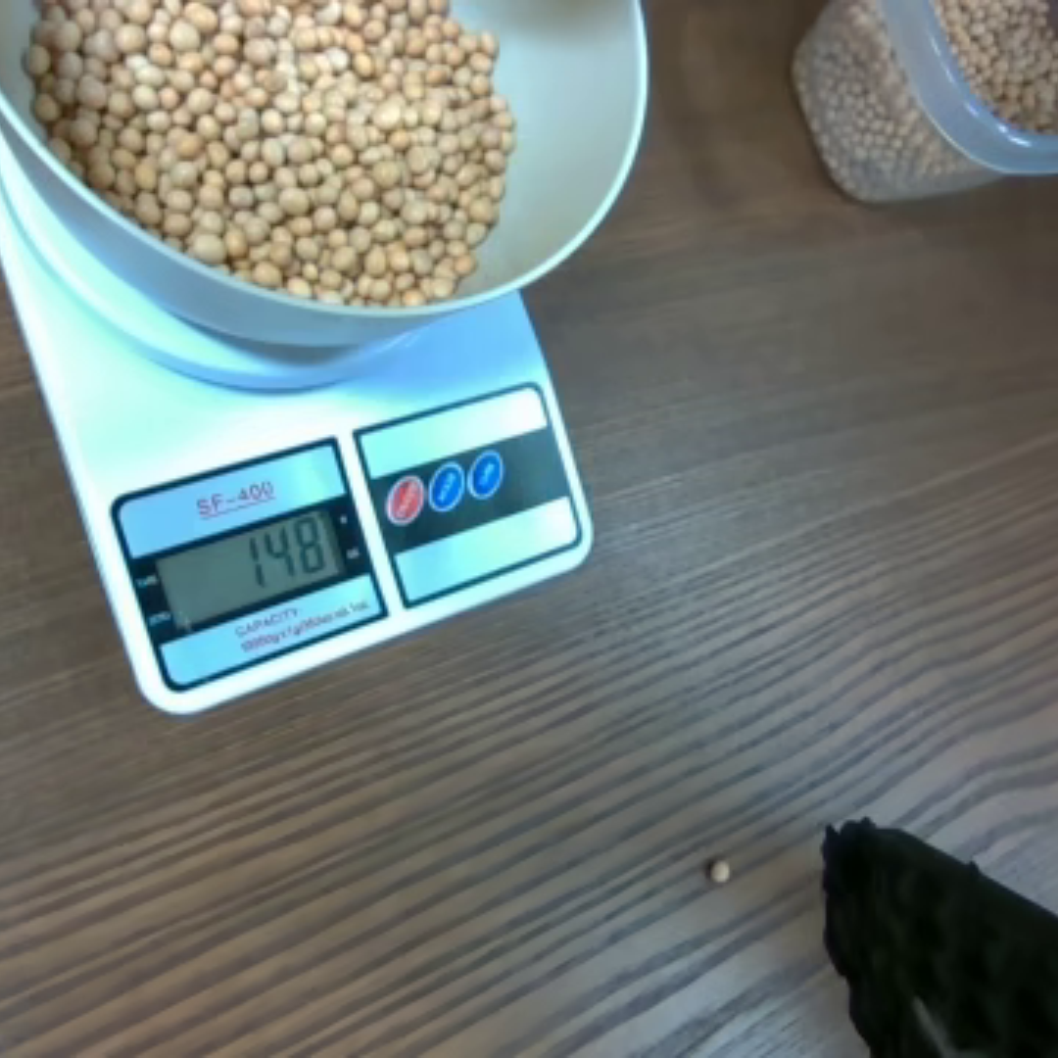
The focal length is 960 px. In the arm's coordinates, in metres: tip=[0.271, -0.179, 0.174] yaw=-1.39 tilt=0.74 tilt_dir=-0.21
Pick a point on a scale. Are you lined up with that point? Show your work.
Scale: pixel (330, 489)
Spot straight below the gripper: (182, 786)
Error right in the picture ≈ 0.036 m
Error up in the picture ≈ 0.084 m
Picture right, in the arm's axes = (cos(yaw), sin(yaw)) = (cos(-1.39), sin(-1.39)) = (0.180, -0.984)
Picture up, in the arm's axes = (-sin(yaw), cos(yaw)) = (0.984, 0.180)
Move = error right · picture right + error up · picture up = 0.036 · (0.180, -0.984) + 0.084 · (0.984, 0.180) = (0.089, -0.020) m
Goal = tip + move = (0.271, -0.179) + (0.089, -0.020) = (0.360, -0.199) m
Distance to move = √(0.089² + (-0.020)²) = 0.091 m
Lined up (within 0.02 m)? 0.091 ≥ 0.02, so no
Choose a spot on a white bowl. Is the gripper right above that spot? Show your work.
White bowl: pixel (571, 60)
Spot straight below the gripper: (182, 786)
Error right in the picture ≈ 0.084 m
Error up in the picture ≈ 0.196 m
Picture right, in the arm's axes = (cos(yaw), sin(yaw)) = (cos(-1.39), sin(-1.39)) = (0.180, -0.984)
Picture up, in the arm's axes = (-sin(yaw), cos(yaw)) = (0.984, 0.180)
Move = error right · picture right + error up · picture up = 0.084 · (0.180, -0.984) + 0.196 · (0.984, 0.180) = (0.208, -0.047) m
Goal = tip + move = (0.271, -0.179) + (0.208, -0.047) = (0.479, -0.226) m
Distance to move = √(0.208² + (-0.047)²) = 0.213 m
Lined up (within 0.02 m)? 0.213 ≥ 0.02, so no
